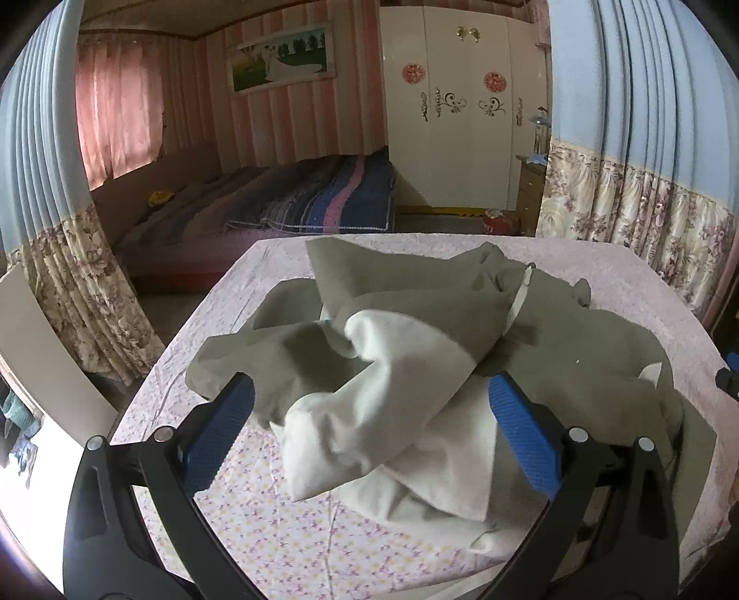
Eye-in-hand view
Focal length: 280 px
- extra depth of pixel <310, 113> over pixel <340, 65>: 0.37 m
- pixel <451, 211> z distance from camera: 2.69 m
- closer one (pixel <409, 203>, pixel <166, 323>): pixel <166, 323>
- depth difference (pixel <289, 88> farther than pixel <162, 162>): 0.42 m
- 3D dist pixel <162, 162> to pixel <310, 113>: 1.72 m
